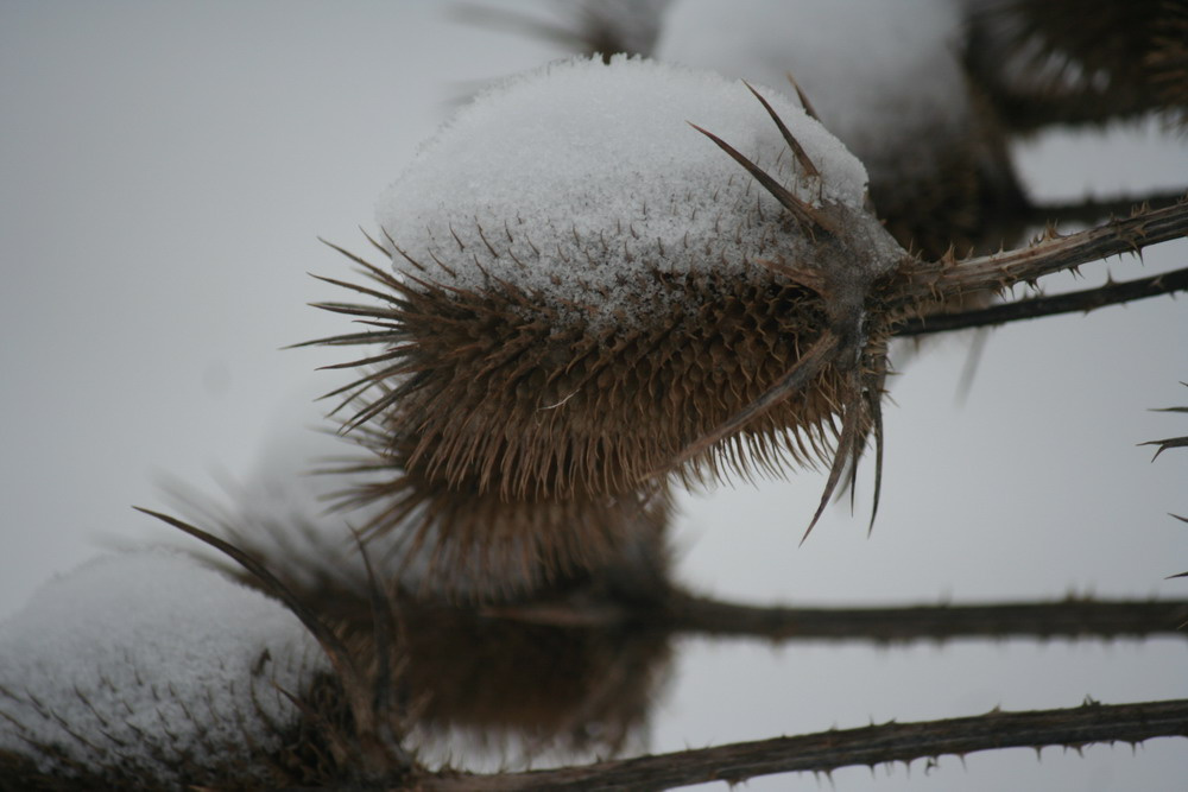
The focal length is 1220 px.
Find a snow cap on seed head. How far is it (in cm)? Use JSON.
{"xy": [608, 184], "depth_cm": 13.1}
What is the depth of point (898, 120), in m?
0.18
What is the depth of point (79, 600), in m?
0.16
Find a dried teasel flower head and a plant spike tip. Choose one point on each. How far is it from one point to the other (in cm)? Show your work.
Dried teasel flower head: at (613, 309), depth ≈ 13.1 cm
Plant spike tip: at (787, 135), depth ≈ 12.7 cm
Gap across the image ≈ 2.5 cm
Depth gap = 13.1 − 12.7 = 0.4 cm
Distance = √(gap across the image² + depth gap²) = √(2.5² + 0.4²) = 2.5 cm
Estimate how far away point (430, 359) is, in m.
0.14
